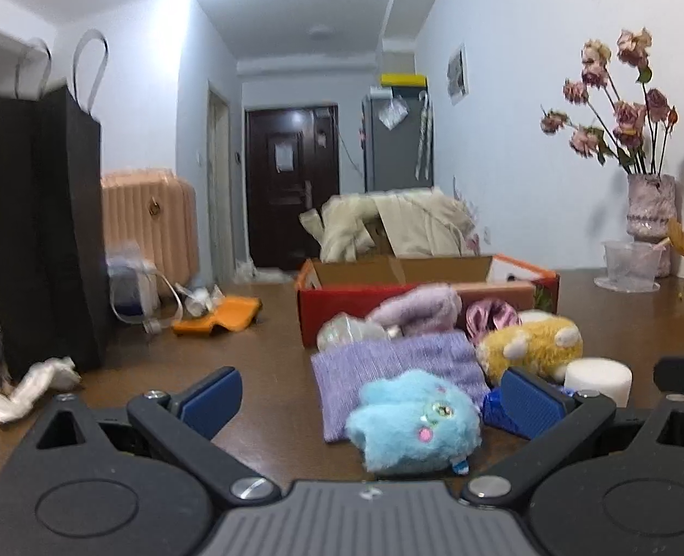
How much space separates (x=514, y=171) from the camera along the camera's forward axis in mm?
1699

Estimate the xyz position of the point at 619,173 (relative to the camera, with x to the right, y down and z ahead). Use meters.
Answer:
(0.794, -0.301, 0.944)

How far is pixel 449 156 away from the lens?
277.1 cm

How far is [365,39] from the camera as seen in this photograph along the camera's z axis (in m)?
3.884

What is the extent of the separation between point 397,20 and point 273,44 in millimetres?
1531

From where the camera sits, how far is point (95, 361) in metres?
0.398

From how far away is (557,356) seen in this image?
0.315 m

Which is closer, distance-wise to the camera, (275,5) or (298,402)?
(298,402)

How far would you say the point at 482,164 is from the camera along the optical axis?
6.927 ft

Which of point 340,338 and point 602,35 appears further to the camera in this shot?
point 602,35

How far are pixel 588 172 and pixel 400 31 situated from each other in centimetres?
300.7

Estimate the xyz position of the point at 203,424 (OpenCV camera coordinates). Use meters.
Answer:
(-0.042, 0.043, 0.110)

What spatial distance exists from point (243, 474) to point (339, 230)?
52.51 inches

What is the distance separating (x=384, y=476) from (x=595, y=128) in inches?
38.11

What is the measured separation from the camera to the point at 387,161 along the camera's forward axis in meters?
3.234

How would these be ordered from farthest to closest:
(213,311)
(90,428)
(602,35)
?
(602,35)
(213,311)
(90,428)

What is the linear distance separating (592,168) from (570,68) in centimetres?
37.5

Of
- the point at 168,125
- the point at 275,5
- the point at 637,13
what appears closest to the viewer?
the point at 637,13

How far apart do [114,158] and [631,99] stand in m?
3.177

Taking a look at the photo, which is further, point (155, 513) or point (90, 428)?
point (90, 428)

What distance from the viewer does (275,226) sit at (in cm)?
501.2

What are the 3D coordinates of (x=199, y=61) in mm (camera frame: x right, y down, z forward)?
(-1279, -1874, 3032)

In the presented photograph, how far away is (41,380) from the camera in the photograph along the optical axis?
1.002ft
